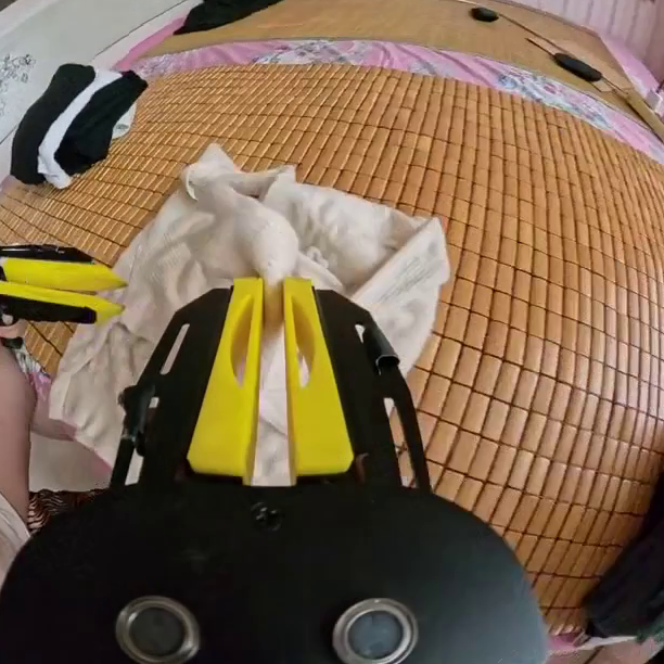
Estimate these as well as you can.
At what distance from the camera does the point at (485, 59) appear? No need to be exact.
Answer: Somewhere near 53 centimeters.
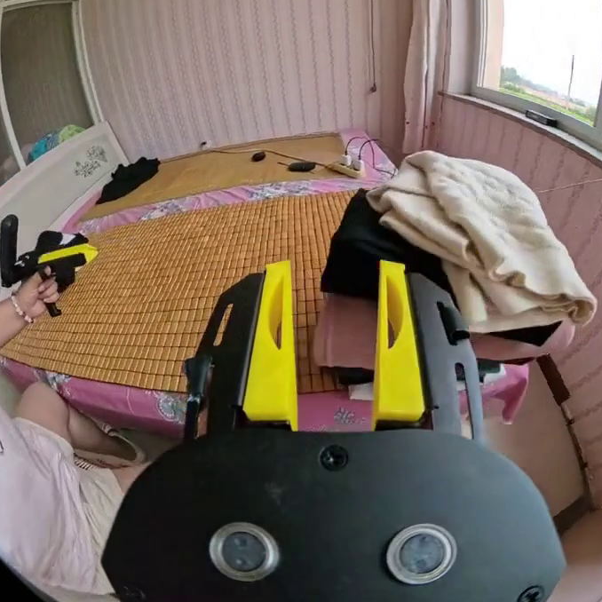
At what distance from the camera does the point at (350, 190) appear? No need to be exact.
Answer: Somewhere near 103 centimeters.
